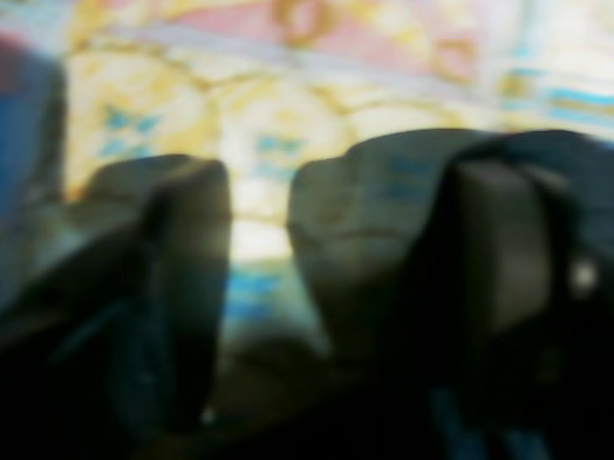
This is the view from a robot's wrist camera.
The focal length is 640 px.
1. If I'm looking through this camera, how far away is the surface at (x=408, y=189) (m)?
Maybe 0.135 metres.
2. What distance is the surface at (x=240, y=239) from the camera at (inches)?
It's roughly 5.0 inches from the lens.
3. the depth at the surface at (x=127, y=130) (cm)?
Looks like 12.3 centimetres.
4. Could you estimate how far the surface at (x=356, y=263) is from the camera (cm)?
About 13.3 centimetres from the camera.
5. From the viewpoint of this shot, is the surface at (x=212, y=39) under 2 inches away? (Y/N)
N
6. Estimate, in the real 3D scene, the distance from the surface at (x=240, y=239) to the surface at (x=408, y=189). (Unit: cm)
Somewhere around 3.7 centimetres.
